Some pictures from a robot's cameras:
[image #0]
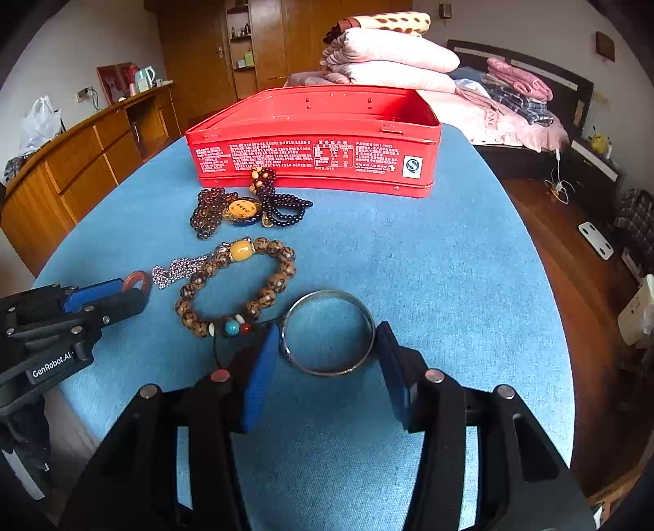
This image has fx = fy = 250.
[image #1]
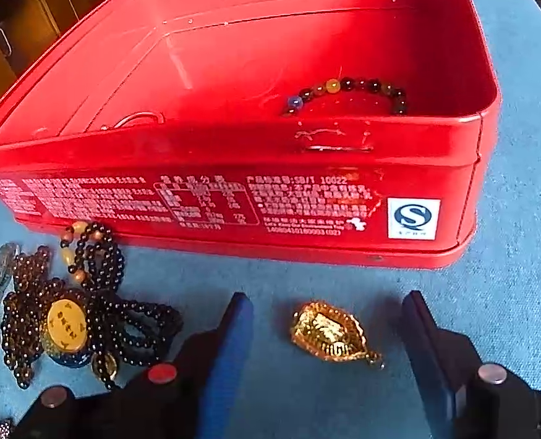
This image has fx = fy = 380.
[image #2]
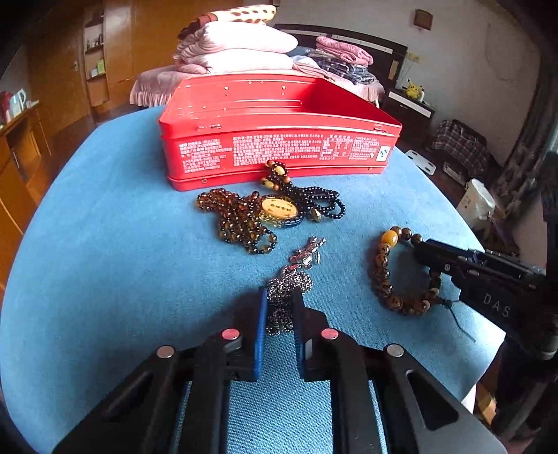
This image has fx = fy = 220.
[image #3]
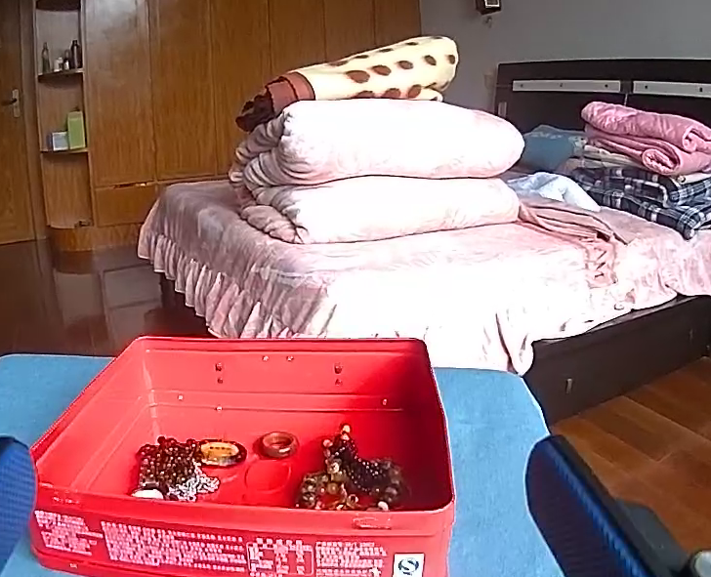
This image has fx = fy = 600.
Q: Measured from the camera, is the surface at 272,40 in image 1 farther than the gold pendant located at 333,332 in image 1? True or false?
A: true
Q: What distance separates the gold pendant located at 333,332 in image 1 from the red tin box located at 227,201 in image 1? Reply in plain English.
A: Straight line: 5.3 cm.
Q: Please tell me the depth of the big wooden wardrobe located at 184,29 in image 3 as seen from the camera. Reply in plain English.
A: The depth is 320.0 cm.
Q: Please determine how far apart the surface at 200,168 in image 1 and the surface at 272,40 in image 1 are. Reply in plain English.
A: I'd say 18.5 cm.
